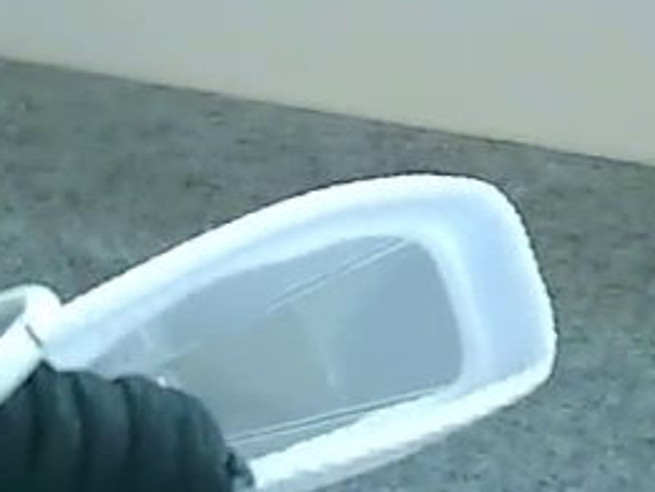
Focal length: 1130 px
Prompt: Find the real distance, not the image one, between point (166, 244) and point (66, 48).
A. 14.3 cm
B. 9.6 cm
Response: A.

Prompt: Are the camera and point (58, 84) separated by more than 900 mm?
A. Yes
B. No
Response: B.

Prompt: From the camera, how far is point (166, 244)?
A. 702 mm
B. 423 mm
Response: B.

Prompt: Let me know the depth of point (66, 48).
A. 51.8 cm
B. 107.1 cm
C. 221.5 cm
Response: A.

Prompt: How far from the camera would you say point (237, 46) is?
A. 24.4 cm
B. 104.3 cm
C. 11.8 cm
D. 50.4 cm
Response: D.

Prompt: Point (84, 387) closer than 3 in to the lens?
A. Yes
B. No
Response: B.

